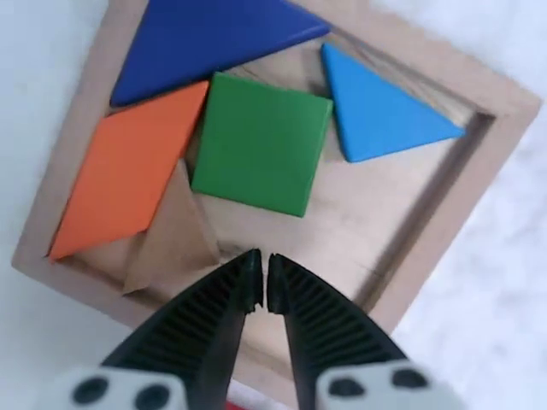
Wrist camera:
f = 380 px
depth from camera for the spot at 411,150
Use cm.

11.8 centimeters.

Give the depth of the spot at 225,143 relative to the camera. Use cm.

11.4 centimeters.

need distance the spot at 85,187 to the spot at 150,251
Use cm.

2.9 centimeters.

i need the depth for the spot at 85,187
Use cm.

12.2 centimeters.

What's the depth of the spot at 109,285 in this frame (cm)?

13.1 centimeters.

Estimate the camera's range to the spot at 150,251. Use cm.

12.7 centimeters.

How much is the distance from the spot at 109,285 to the spot at 225,143 (cm)?

6.4 centimeters.

In three-dimensional space, how far apart are the spot at 207,200 and the spot at 444,312 (cm)?

8.8 centimeters.

